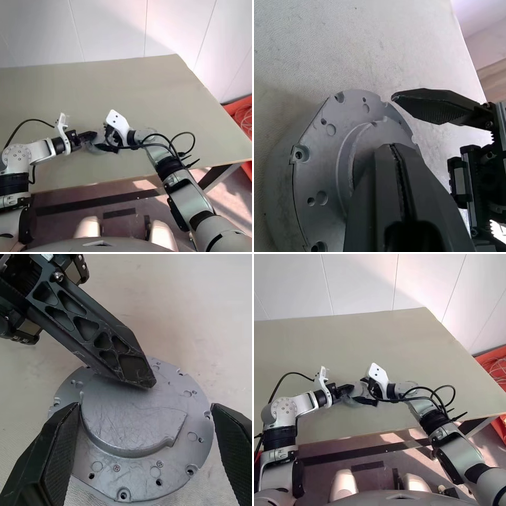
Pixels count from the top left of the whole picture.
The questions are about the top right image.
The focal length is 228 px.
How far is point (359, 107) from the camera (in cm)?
11.8
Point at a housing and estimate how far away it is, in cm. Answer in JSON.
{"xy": [319, 152], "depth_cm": 9.1}
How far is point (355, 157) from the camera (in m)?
0.10
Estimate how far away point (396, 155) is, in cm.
8.3
